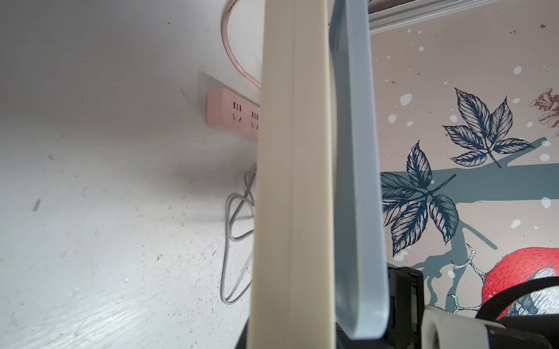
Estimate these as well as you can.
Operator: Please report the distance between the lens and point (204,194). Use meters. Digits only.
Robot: 0.306
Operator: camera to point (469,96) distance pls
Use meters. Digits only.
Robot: 0.654
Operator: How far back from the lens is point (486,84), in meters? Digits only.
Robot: 0.636
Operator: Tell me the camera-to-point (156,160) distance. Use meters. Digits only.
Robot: 0.248
